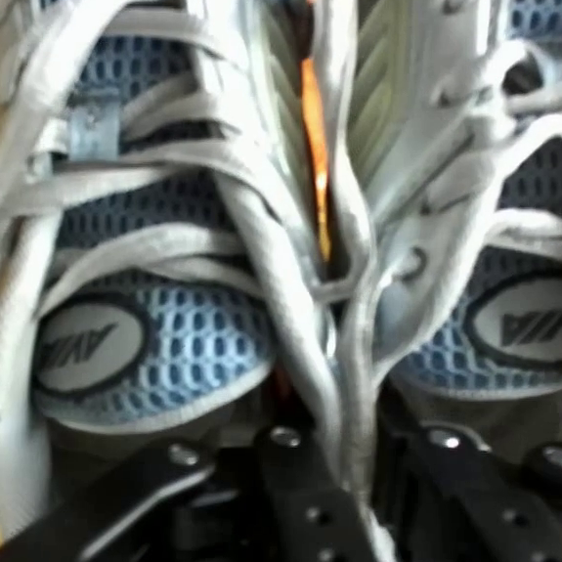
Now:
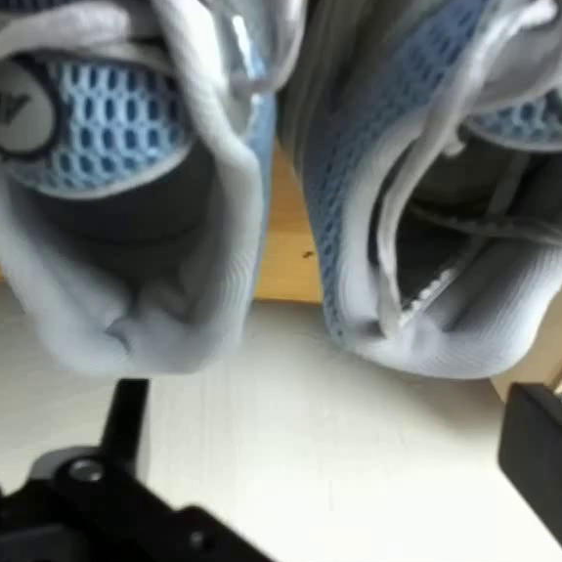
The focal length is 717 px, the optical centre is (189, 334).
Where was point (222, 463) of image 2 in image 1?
out of view
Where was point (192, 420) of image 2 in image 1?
out of view
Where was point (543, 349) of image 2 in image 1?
out of view
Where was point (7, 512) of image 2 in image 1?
on the gripper
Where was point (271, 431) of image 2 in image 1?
out of view
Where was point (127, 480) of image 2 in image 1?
on the gripper
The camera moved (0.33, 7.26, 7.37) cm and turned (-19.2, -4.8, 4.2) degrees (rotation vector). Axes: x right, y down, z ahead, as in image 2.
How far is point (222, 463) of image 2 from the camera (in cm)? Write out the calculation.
In image 1: out of view, so can't triangulate
Depth by eye ≈ 32.2 cm
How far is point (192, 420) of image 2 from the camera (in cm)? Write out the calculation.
In image 1: out of view, so can't triangulate
Depth by eye ≈ 33.1 cm
